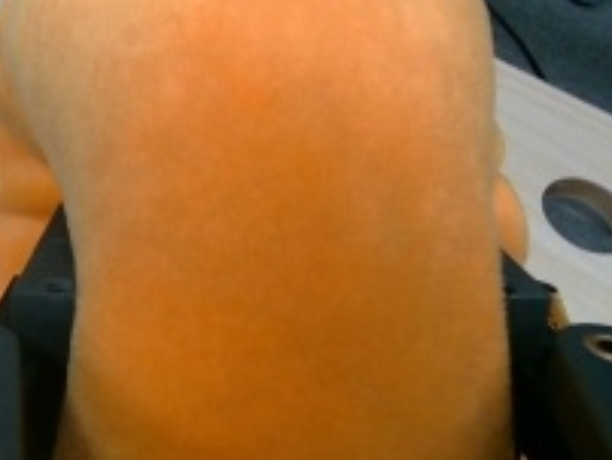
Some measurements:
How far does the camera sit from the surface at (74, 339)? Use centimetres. 7.1 cm from the camera.
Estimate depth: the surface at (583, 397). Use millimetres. I'd say 69 mm.
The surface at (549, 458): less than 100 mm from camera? Yes
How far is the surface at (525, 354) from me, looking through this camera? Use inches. Estimated at 3.3 in.
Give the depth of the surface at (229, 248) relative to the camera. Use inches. 2.5 in, roughly.
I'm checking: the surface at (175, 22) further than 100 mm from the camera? No
